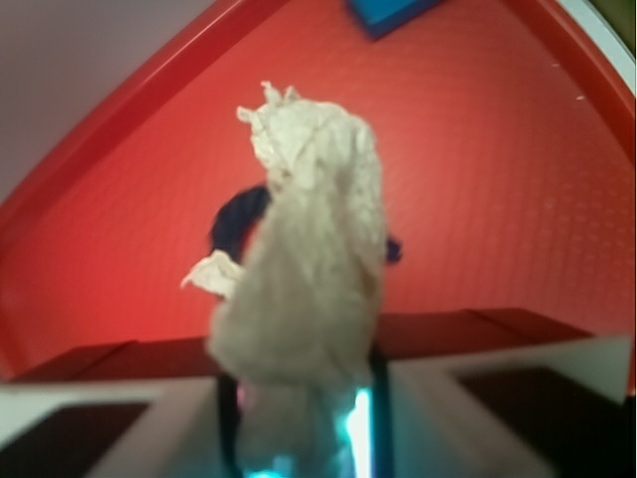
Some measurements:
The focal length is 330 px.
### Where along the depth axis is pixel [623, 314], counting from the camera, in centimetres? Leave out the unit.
15.2

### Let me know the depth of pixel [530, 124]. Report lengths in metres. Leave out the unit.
0.160

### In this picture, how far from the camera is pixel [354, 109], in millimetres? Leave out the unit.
176

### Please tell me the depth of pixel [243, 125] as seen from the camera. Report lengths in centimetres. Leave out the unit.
18.7

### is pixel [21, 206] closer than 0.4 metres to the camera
Yes

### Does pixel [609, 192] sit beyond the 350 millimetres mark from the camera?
No

